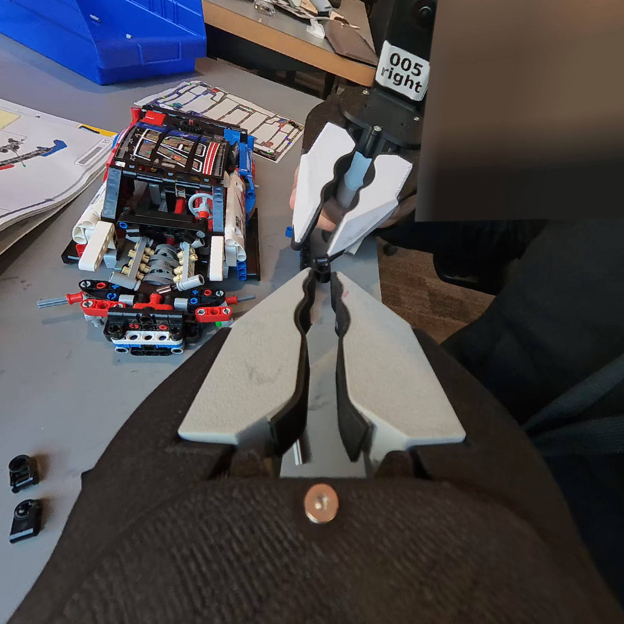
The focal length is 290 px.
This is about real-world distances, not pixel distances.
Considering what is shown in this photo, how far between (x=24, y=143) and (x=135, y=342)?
0.878 ft

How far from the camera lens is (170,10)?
46.1 cm

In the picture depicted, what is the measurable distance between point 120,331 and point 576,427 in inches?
10.66

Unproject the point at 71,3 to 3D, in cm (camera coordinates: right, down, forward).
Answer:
(-26.6, -34.3, 31.9)

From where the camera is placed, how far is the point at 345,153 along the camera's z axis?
183 millimetres

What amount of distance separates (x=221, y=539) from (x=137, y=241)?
0.215m

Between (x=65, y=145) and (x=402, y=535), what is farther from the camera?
(x=65, y=145)

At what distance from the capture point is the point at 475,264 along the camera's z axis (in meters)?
0.375

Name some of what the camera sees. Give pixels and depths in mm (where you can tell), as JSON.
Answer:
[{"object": "table", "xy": [53, 384], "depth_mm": 178}, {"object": "small black connector", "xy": [321, 270]}]

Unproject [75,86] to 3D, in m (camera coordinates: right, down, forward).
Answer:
(-0.301, -0.290, 0.373)

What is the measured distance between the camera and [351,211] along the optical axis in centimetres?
16.2

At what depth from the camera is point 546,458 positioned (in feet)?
0.571

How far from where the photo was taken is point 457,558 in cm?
4.4

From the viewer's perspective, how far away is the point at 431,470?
0.059 m

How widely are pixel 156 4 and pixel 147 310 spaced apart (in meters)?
0.594

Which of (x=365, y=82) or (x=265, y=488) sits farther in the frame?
(x=365, y=82)

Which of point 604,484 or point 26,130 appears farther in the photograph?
point 26,130

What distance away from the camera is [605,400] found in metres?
0.159
